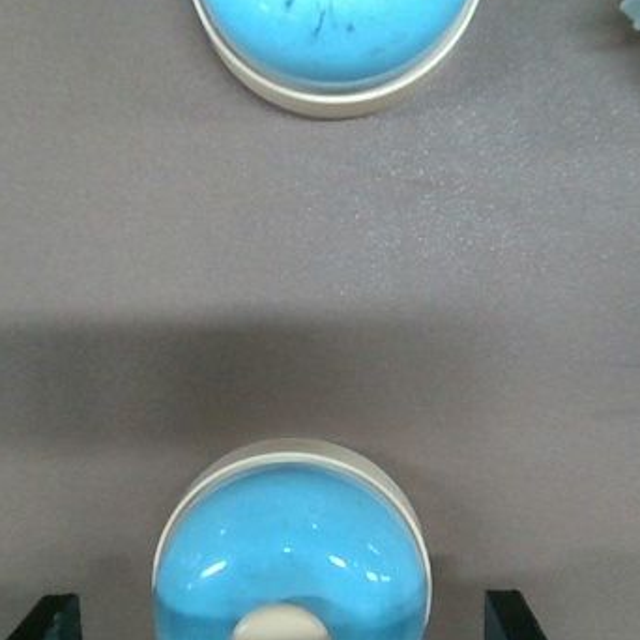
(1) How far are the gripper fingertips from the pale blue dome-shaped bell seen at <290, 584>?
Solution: approximately 2.8 cm
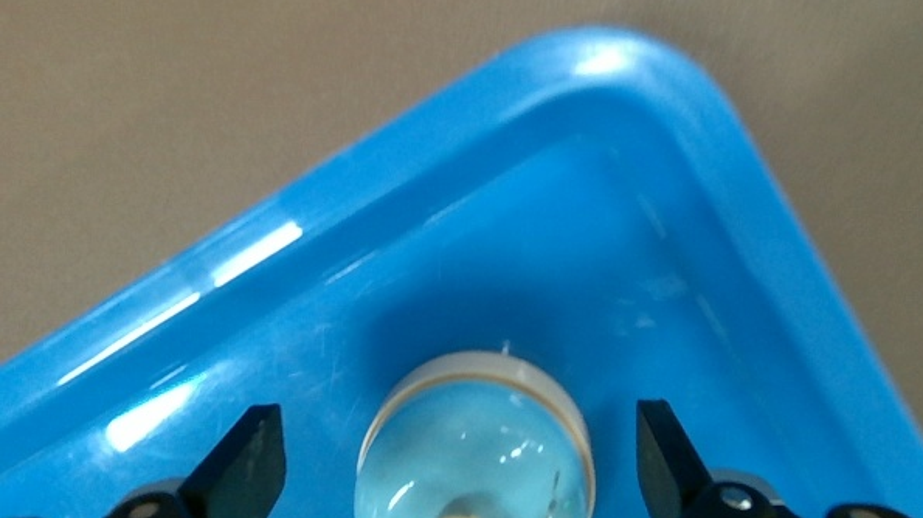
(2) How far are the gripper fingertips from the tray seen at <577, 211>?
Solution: approximately 6.4 cm
